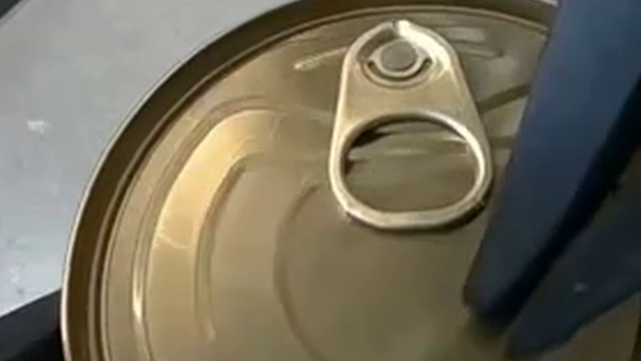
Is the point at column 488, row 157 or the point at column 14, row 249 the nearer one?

the point at column 488, row 157

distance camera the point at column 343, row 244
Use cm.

9.4 centimeters

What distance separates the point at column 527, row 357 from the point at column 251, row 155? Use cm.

4.3 centimeters

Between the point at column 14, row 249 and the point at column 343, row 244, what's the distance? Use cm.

120.1 centimeters

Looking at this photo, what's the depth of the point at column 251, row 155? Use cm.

9.9 centimeters

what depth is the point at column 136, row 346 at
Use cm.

8.8 centimeters

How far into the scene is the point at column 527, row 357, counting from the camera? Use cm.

8.7 centimeters

